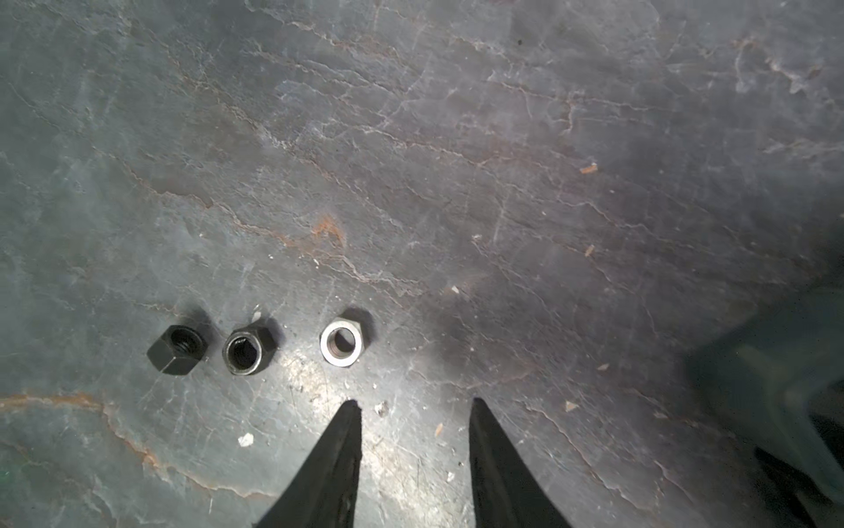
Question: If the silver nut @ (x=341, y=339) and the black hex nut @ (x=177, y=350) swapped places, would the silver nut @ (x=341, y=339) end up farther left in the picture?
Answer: yes

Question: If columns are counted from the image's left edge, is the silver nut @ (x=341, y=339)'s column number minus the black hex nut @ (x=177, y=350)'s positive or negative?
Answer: positive

